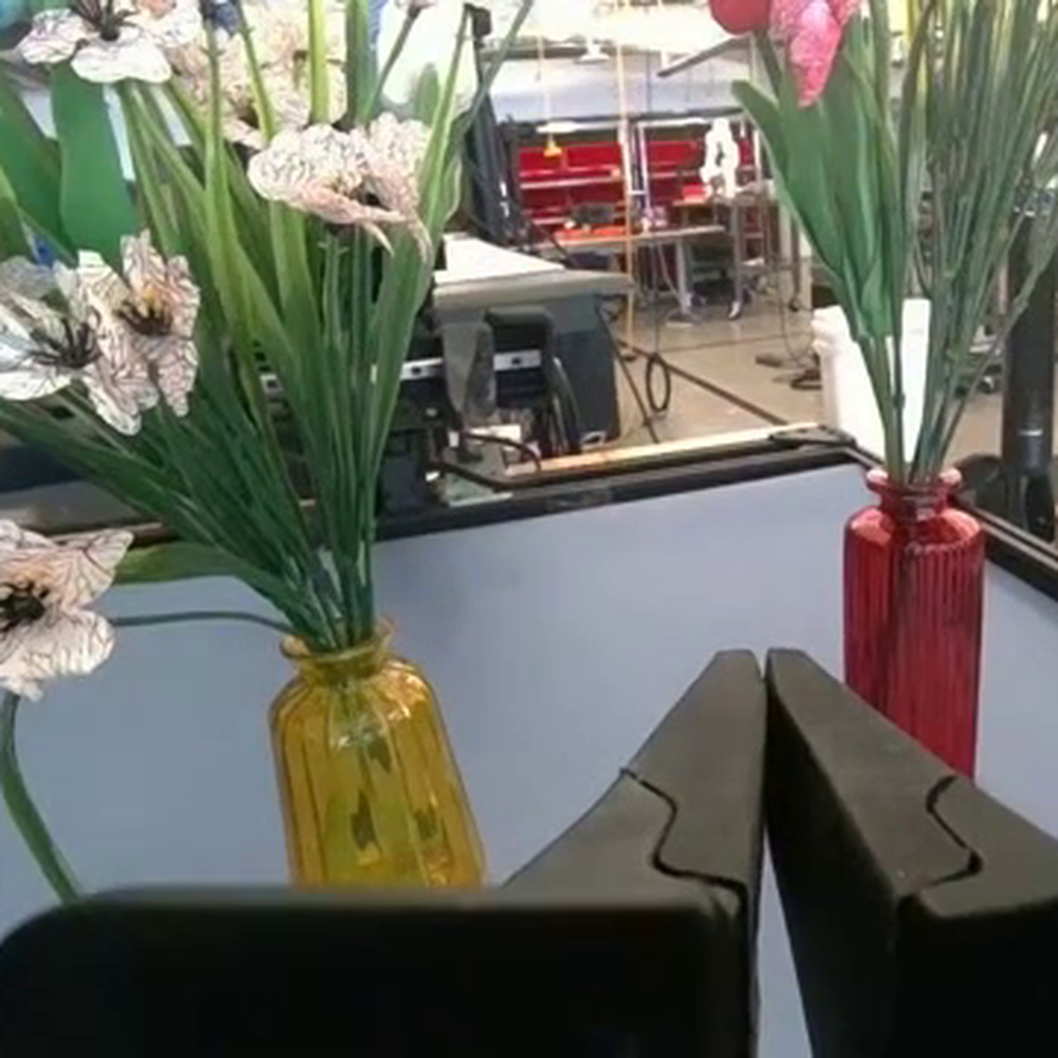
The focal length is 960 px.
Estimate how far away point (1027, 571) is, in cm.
58.0
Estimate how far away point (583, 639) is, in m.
0.539
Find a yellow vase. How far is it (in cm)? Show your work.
Position in the image: (377, 809)
Opposite edges: (280, 776), (449, 753)
Size in pixels = √((449 − 280)² + (776 − 753)²) = 171 px
Physical size ≈ 5.6 cm
Depth = focal length × physical size ÷ size in pixels = 960 × 5.6 ÷ 171 = 31.4 cm
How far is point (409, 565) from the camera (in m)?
0.665
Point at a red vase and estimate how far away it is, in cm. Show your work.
Position in the image: (912, 539)
Opposite edges: (844, 623), (980, 623)
Size in pixels = 980 − 844 = 136 px
Physical size ≈ 5.2 cm
Depth = focal length × physical size ÷ size in pixels = 960 × 5.2 ÷ 136 = 36.7 cm
